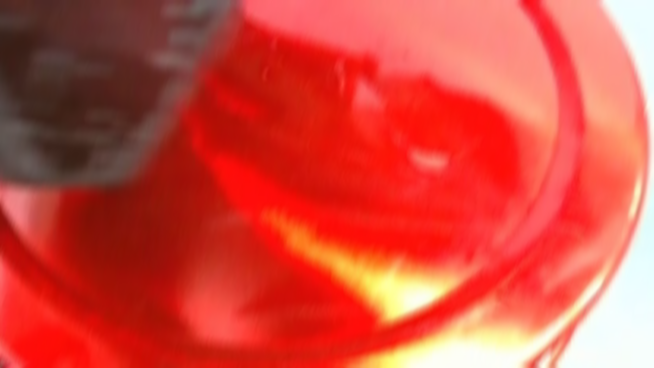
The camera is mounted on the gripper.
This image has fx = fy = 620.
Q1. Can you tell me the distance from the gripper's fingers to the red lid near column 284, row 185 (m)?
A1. 0.099 m

